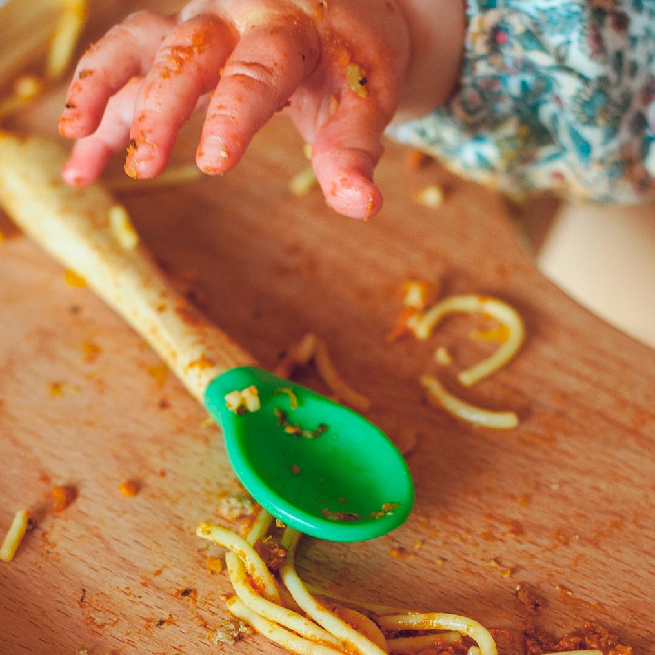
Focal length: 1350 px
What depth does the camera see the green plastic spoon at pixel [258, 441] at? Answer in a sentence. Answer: That's 293mm.
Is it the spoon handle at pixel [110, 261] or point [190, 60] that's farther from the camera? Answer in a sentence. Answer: The spoon handle at pixel [110, 261] is further away.
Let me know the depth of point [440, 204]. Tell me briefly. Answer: 362mm.
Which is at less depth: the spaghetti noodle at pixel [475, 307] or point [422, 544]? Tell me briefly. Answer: Should be point [422, 544].
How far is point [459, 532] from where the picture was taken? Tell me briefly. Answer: 290mm.
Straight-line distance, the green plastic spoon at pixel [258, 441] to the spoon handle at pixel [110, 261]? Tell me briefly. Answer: Approximately 66mm.
